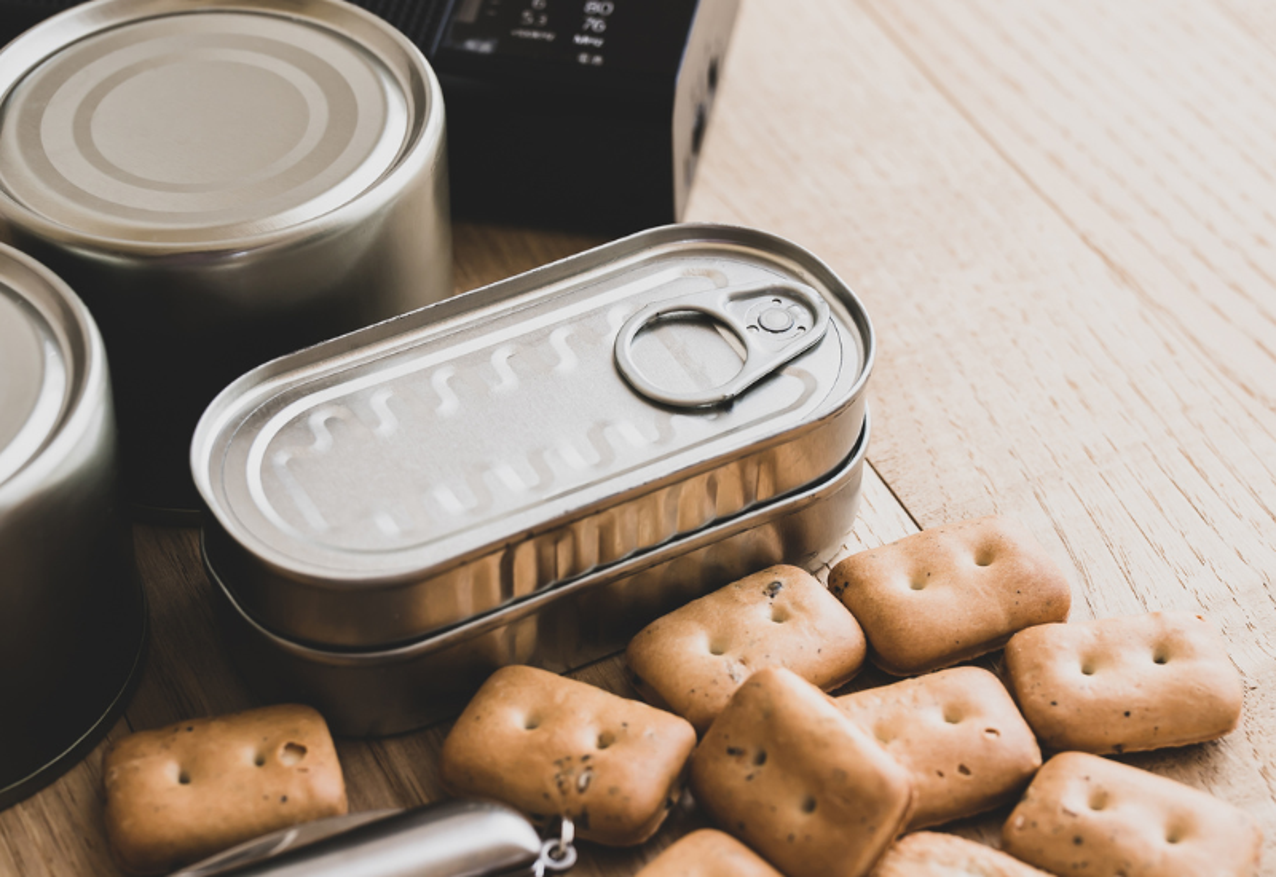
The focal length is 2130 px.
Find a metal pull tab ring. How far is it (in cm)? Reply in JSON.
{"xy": [753, 335], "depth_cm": 32.7}
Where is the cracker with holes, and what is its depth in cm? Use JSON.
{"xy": [568, 753], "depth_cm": 30.1}
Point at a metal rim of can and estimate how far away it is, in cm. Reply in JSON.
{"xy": [477, 300], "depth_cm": 33.1}
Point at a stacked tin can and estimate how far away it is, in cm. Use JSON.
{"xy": [531, 469], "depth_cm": 30.8}
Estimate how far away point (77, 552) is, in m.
0.295
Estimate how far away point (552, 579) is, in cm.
31.0
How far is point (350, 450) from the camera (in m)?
0.310
